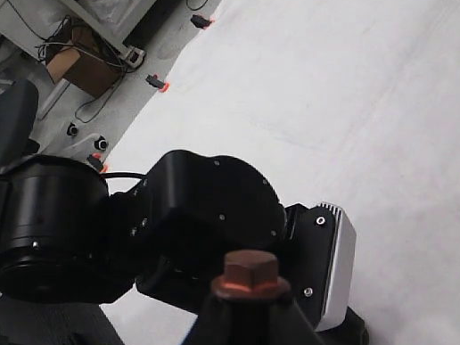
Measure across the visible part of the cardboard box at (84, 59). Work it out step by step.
Actual size ≈ 29.4 cm
Opposite edges: (54, 82), (101, 47)
Apparent size = √((101 - 54)² + (82 - 47)²) = 59 px
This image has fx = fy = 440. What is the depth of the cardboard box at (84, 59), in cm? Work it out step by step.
Distance from the camera = focal length × actual size / apparent size = 440 × 29.4 / 59 = 219.3 cm
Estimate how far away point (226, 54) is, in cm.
65.5
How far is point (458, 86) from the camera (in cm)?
42.0
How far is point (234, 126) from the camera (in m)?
0.576
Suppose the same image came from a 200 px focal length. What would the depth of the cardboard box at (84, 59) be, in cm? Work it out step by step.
Distance from the camera = focal length × actual size / apparent size = 200 × 29.4 / 59 = 99.7 cm
